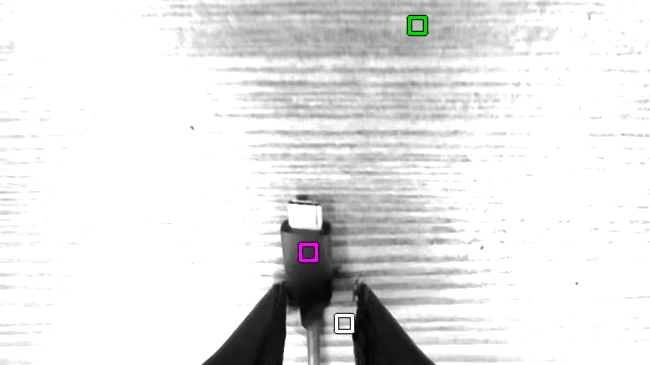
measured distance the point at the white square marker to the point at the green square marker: 8 centimetres.
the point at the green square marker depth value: 6 centimetres.
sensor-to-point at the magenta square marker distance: 8 centimetres.
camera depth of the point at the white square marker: 10 centimetres.
